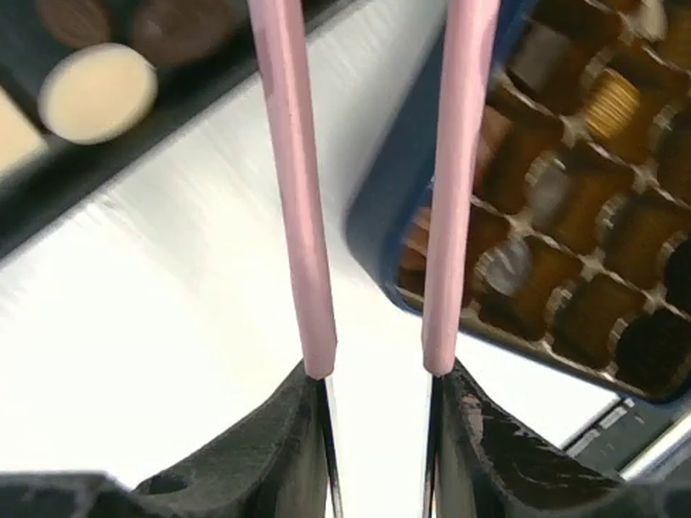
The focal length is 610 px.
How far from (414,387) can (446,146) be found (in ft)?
0.77

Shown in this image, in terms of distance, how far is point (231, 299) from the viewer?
27.2 cm

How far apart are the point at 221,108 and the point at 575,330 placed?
0.18 metres

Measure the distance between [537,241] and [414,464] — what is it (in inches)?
5.65

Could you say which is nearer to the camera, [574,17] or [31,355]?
[574,17]

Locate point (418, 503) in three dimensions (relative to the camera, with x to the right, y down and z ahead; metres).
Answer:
(0.042, 0.139, 0.340)

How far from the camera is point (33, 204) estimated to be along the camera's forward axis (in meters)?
0.23

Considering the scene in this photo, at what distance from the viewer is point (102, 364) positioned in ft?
0.87

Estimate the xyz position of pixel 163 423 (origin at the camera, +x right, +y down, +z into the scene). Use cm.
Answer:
(-8.2, 7.5, 28.2)

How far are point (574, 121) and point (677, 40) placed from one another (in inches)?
2.75

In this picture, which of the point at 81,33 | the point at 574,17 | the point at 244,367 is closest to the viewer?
the point at 81,33

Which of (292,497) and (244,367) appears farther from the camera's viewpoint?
(244,367)

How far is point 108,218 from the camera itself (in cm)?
24.8

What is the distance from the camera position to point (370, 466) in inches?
12.68

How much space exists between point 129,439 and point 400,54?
20.7cm

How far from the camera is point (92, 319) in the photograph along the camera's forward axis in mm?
259

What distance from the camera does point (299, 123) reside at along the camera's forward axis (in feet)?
0.31

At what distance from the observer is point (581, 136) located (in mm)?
237

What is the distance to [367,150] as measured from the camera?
0.873 ft

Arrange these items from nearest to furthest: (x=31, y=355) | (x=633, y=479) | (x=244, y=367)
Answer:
(x=31, y=355) < (x=244, y=367) < (x=633, y=479)

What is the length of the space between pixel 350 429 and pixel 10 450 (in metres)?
0.15

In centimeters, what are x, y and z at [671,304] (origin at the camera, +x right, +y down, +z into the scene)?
(16.2, 2.3, 29.1)

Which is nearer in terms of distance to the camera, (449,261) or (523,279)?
(449,261)
